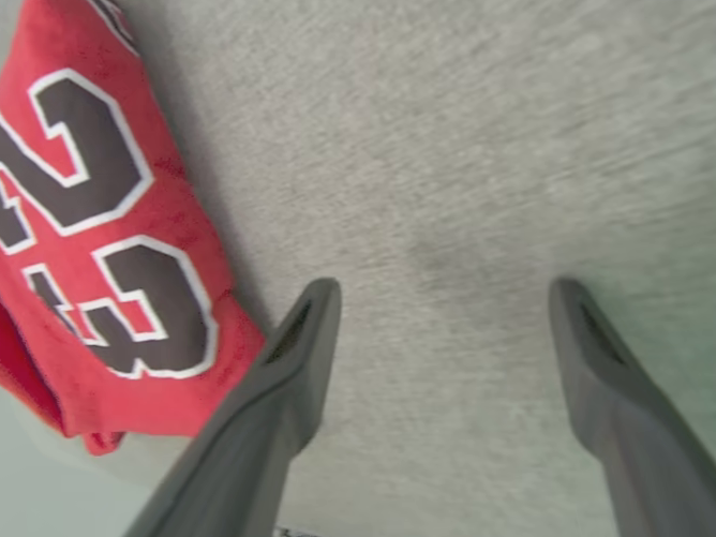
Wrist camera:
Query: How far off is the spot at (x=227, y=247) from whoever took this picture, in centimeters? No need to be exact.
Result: 18
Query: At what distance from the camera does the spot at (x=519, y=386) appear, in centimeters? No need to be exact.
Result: 11
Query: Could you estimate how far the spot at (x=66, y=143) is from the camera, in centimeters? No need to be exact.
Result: 15
